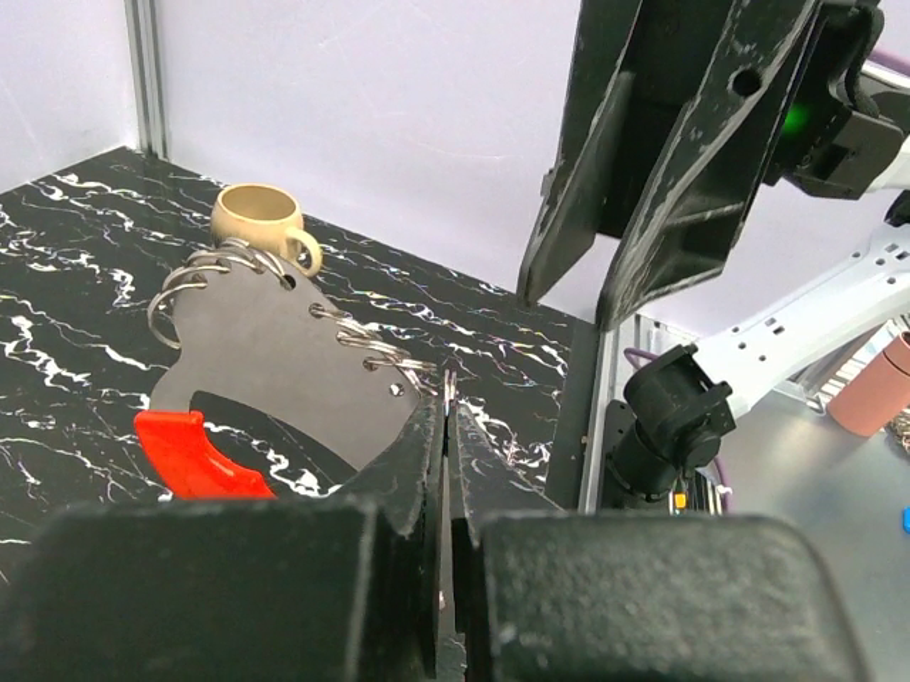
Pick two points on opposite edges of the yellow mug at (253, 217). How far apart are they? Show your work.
Actual span ≈ 11.3 cm
Opposite edges: (215, 203), (317, 242)
Apparent span = √((317 − 215)² + (242 − 203)²) = 109 px
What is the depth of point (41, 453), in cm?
42.9
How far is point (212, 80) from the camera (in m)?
0.767
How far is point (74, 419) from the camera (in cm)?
45.8
